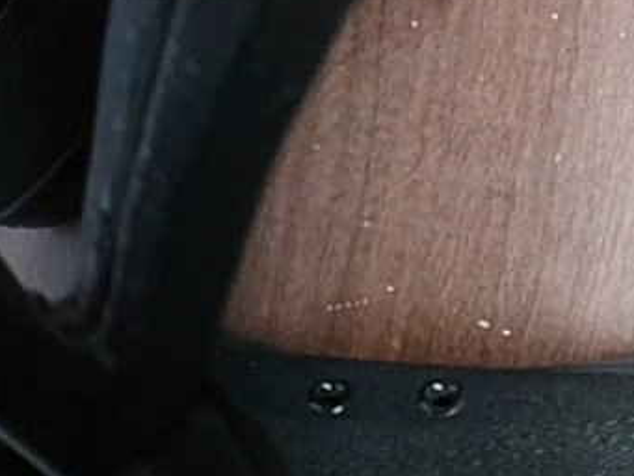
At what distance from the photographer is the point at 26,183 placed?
15.3 centimetres

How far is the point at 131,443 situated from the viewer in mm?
59

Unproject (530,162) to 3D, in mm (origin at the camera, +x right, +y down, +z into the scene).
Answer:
(52, -19, 146)

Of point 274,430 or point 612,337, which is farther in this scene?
point 612,337

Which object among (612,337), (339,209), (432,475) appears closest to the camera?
(432,475)

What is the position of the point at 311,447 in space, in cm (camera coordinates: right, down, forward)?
(-0.1, 3.6, 10.4)

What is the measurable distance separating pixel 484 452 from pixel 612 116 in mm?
89

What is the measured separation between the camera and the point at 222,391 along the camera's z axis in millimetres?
112

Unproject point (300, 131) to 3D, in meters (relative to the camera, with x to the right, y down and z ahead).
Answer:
(-0.004, -0.028, 0.165)

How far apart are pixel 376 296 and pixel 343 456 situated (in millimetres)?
59

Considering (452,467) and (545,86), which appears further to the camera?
(545,86)

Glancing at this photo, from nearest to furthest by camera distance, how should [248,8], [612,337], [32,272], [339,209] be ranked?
[248,8] < [612,337] < [339,209] < [32,272]

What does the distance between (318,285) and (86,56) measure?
8.1 centimetres

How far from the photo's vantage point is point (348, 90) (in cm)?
16.2

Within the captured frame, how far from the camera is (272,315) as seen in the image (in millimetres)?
164

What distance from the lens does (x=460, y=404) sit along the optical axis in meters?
0.104

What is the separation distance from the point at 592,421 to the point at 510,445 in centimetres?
1.6

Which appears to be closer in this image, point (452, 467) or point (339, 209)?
point (452, 467)

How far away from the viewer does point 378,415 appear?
0.105m

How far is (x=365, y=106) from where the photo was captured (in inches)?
6.29

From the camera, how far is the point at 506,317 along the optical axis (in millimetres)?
145

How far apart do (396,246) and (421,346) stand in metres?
0.026

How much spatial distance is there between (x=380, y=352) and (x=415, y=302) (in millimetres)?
16
